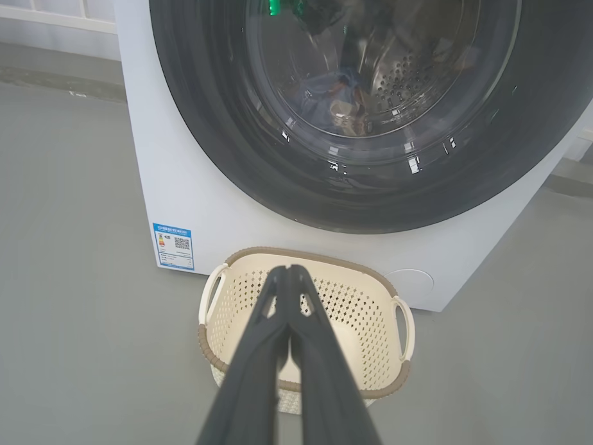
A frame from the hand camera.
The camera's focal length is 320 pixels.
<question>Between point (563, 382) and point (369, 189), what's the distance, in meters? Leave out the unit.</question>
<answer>0.533</answer>
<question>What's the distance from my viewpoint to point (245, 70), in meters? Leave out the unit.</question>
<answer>0.367</answer>
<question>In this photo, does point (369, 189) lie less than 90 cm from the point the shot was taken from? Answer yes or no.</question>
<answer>Yes.</answer>
